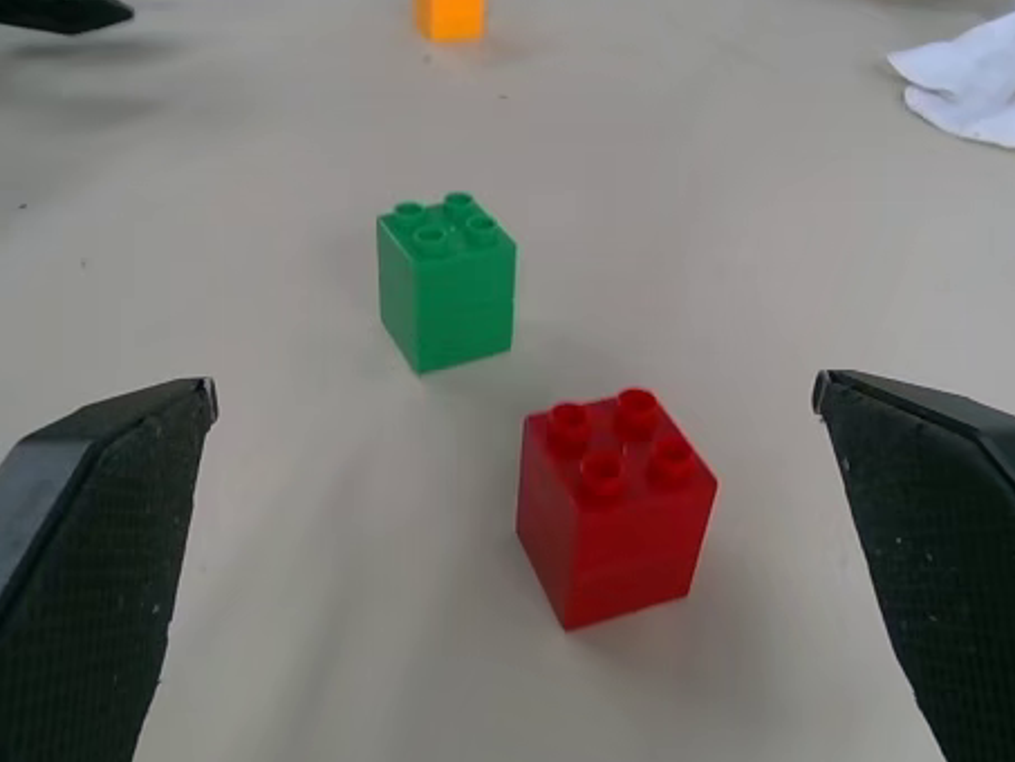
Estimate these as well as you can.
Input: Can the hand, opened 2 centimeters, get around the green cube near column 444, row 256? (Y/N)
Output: N
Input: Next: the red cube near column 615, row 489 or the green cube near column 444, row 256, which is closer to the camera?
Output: The red cube is nearer.
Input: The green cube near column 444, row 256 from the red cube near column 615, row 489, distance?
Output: Around 3.7 inches, point to point.
